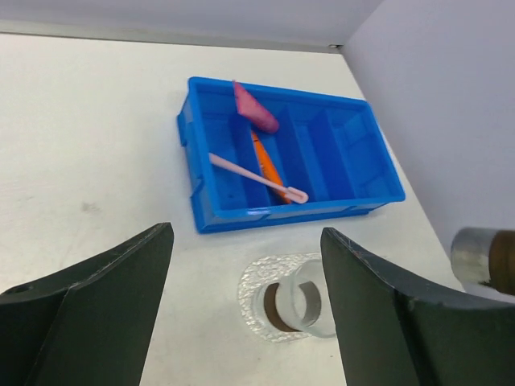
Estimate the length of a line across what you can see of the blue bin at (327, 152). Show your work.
Real size ~ 20.3 cm
Opposite edges: (282, 89), (298, 221)
Size in pixels = sqrt((298 - 282)**2 + (221 - 89)**2) = 133 px
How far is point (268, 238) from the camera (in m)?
0.47
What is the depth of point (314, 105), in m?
0.53
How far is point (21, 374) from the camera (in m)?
0.06
